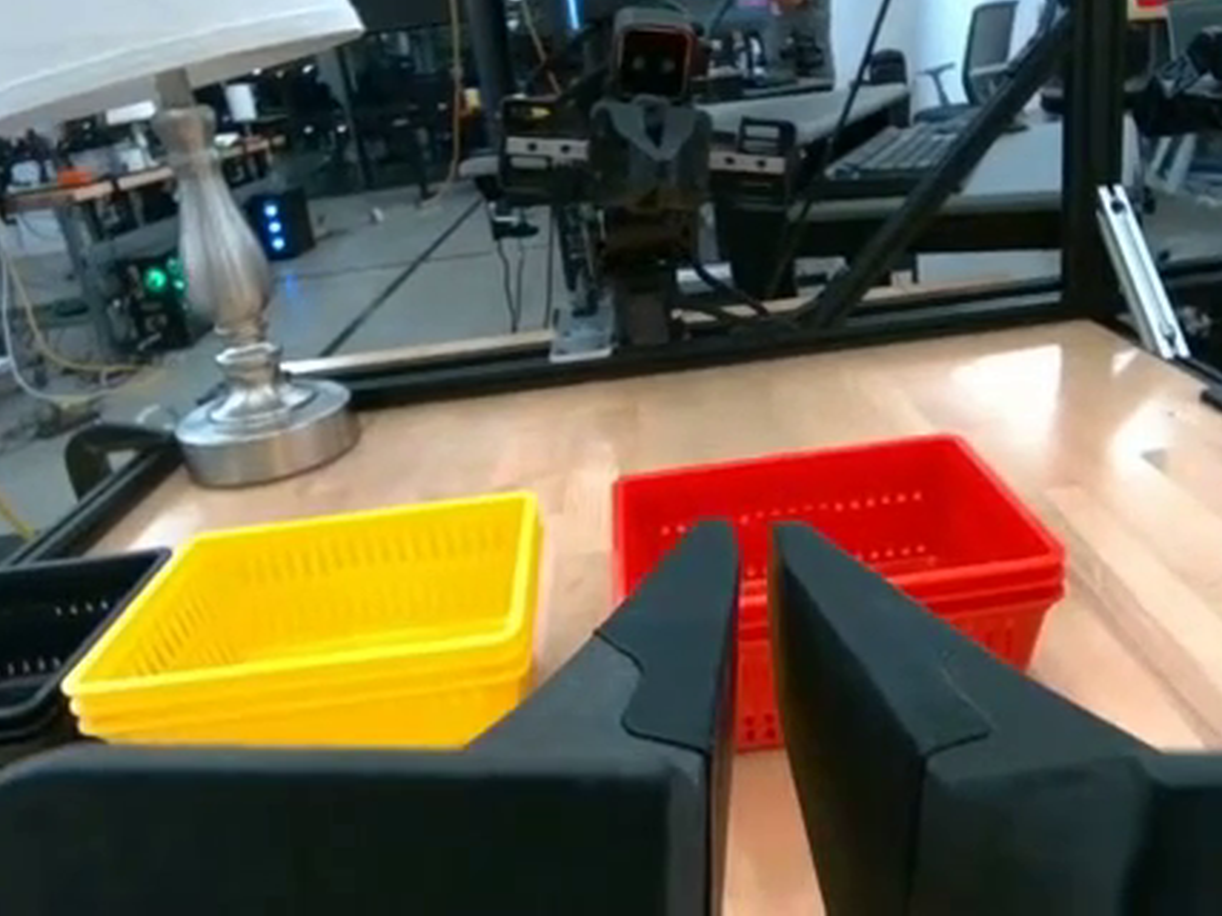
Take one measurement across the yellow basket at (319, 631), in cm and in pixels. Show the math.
Physical size ~ 15.3 cm
Opposite edges: (78, 665), (533, 614)
Size in the image = sqrt((533 - 78)**2 + (665 - 614)**2) = 458 px
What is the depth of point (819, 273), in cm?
102.0
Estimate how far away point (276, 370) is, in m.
0.670
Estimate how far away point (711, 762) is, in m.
0.061
